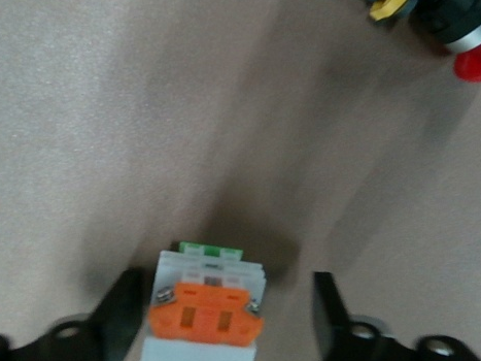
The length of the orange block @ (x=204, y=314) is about 3.7 centimetres.
